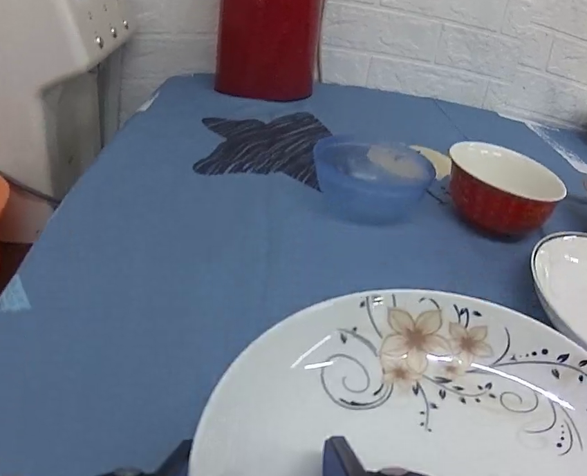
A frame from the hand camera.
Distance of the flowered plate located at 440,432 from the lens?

About 17.9 cm from the camera.

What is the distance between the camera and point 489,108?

That's 80.5 cm.

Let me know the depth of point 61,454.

I'd say 21.1 cm.

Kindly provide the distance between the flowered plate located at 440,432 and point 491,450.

My estimate is 2.1 cm.

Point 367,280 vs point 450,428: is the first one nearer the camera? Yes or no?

no

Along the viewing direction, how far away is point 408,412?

18.3 cm.

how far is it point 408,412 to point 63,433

They're about 16.3 cm apart.

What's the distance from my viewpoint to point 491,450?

About 17.4 cm.

